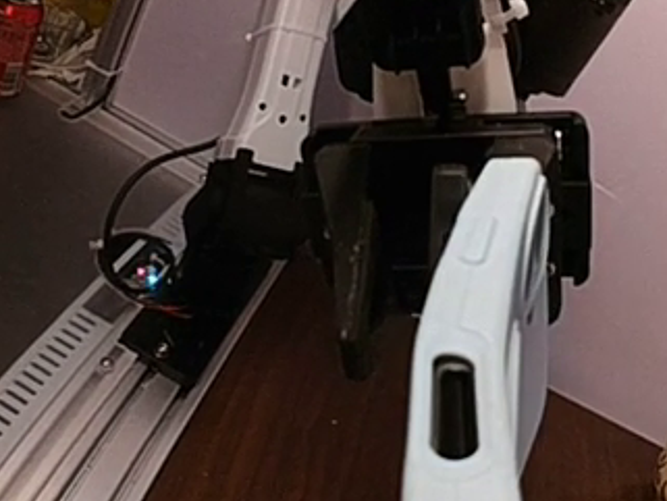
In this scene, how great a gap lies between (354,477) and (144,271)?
252 millimetres

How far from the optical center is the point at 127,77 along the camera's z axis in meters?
0.781

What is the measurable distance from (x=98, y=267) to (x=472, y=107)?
431 mm

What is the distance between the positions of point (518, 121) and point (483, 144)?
23 millimetres

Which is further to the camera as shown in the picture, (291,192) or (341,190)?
(291,192)

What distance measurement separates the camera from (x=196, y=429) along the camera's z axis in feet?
1.661

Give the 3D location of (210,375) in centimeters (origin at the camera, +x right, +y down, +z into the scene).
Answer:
(-10.0, 9.8, 55.7)

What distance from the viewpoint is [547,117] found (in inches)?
8.99

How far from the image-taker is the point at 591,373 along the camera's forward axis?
802 mm

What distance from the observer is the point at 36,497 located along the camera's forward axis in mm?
401

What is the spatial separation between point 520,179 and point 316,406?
0.470 metres

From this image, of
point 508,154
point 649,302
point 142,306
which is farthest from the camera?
point 649,302

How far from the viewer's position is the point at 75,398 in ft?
1.558

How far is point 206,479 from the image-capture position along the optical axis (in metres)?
0.474

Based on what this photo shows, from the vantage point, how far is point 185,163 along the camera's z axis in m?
0.777

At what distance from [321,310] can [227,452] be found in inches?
8.52

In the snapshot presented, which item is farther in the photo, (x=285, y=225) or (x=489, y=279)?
(x=285, y=225)

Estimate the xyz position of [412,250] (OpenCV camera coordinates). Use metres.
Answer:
(0.028, 0.000, 0.248)

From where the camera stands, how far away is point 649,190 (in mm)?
690

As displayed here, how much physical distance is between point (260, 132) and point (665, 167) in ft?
1.409

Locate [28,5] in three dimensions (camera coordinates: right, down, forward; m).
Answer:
(-0.322, -0.247, 0.657)

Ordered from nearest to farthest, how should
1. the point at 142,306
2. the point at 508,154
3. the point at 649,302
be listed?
the point at 508,154 → the point at 142,306 → the point at 649,302
